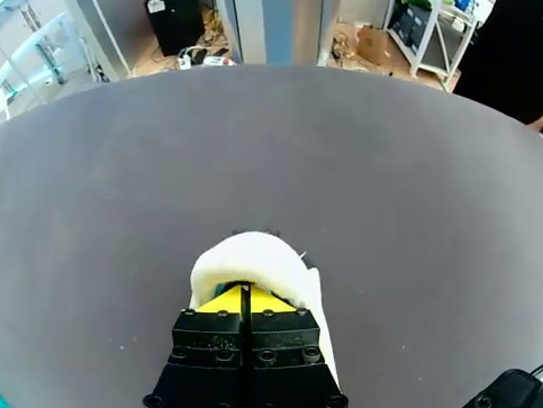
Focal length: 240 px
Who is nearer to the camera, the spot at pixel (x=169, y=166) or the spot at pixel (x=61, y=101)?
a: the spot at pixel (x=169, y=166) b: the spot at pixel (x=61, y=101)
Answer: a
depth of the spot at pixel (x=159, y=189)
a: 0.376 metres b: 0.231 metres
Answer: b
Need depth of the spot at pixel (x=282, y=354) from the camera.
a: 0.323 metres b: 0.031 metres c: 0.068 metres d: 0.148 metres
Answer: c
